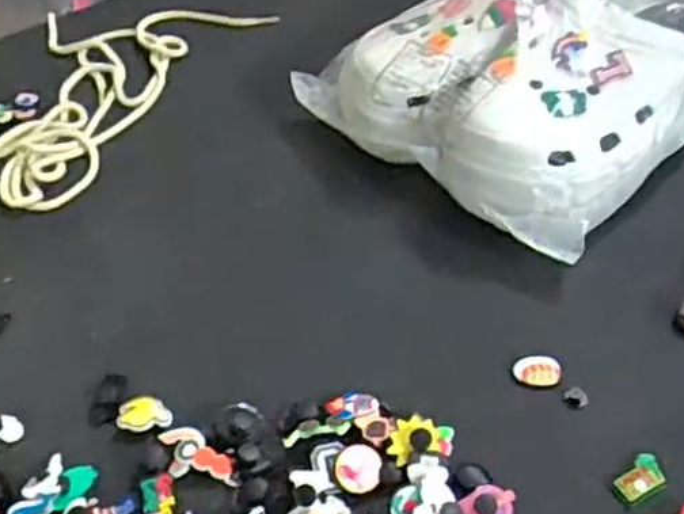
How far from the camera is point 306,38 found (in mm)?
730

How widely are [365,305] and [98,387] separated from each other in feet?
0.547

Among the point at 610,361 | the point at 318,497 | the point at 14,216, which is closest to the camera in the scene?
the point at 318,497

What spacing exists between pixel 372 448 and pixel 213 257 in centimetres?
18.7

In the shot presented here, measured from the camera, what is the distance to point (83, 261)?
56.6 centimetres

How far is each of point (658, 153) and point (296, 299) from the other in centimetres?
26.0

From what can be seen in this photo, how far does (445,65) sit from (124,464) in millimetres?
322

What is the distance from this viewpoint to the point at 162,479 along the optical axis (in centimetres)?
44.0

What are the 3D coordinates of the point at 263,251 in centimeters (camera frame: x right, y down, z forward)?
(-5.2, -0.4, 56.1)

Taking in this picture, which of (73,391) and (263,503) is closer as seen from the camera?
(263,503)

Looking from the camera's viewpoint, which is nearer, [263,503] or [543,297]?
[263,503]

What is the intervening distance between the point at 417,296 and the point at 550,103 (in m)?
0.149

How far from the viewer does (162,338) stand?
1.689 feet

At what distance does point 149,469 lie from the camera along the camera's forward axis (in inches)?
17.44

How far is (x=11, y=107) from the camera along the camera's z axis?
0.682 metres

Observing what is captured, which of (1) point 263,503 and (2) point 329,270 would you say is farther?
(2) point 329,270

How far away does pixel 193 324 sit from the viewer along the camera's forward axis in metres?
0.520

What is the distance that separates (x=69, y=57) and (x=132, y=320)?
323 mm

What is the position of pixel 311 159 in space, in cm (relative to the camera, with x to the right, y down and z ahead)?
(-2.2, -7.2, 61.4)

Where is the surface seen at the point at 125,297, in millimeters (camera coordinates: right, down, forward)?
(-139, 26, 539)

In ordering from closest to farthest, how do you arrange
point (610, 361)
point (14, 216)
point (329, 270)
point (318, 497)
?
point (318, 497) < point (610, 361) < point (329, 270) < point (14, 216)

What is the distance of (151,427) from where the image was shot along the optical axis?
1.546ft

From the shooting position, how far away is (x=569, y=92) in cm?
52.7
